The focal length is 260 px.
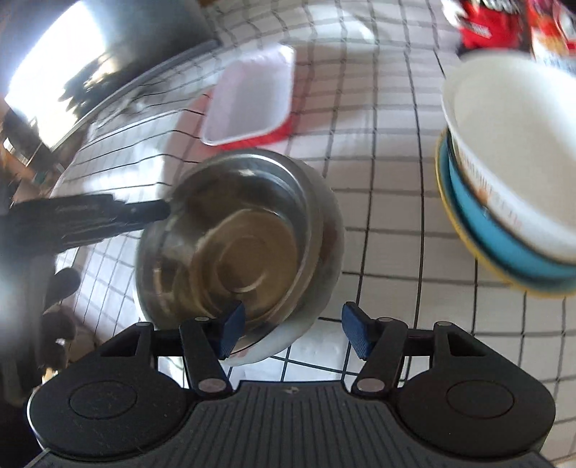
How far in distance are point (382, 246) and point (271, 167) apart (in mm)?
112

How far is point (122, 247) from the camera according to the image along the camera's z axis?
1.105 feet

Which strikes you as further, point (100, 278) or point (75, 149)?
point (75, 149)

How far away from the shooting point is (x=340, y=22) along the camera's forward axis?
0.283 metres

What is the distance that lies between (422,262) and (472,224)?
0.077 meters

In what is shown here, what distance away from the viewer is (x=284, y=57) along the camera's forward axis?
0.319m

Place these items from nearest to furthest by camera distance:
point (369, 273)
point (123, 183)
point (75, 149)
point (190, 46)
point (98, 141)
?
point (369, 273) < point (190, 46) < point (123, 183) < point (98, 141) < point (75, 149)

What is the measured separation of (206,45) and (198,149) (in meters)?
0.170

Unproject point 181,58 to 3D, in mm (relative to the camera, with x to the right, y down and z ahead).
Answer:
(-174, -295, 326)

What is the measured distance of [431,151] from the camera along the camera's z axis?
0.755 feet

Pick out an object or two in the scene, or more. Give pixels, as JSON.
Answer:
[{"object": "blue bowl", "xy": [504, 252]}, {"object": "white bowl", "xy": [511, 151]}, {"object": "dark monitor", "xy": [90, 64]}]

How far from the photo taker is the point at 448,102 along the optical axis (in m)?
0.110

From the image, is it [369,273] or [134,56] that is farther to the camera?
[134,56]

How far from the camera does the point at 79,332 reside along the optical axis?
27.6 cm

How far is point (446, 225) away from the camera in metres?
0.201

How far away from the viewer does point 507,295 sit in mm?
158

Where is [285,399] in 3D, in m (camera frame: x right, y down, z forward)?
(-0.001, 0.035, 0.052)

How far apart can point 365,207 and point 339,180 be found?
0.040 m
